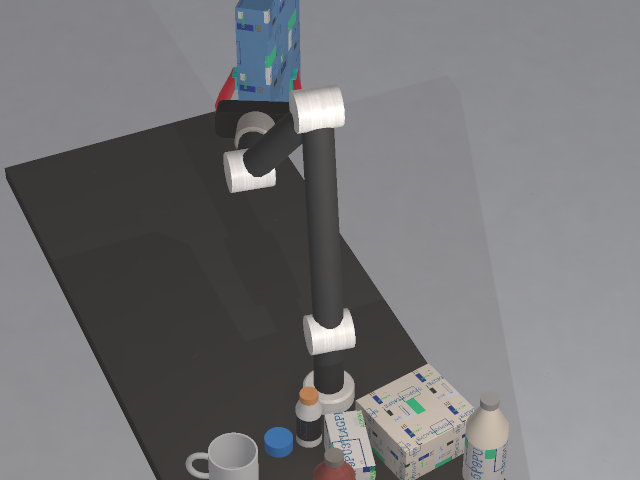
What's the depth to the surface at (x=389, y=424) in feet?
10 feet
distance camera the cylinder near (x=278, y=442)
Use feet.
10 feet
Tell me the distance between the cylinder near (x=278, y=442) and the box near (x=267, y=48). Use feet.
2 feet
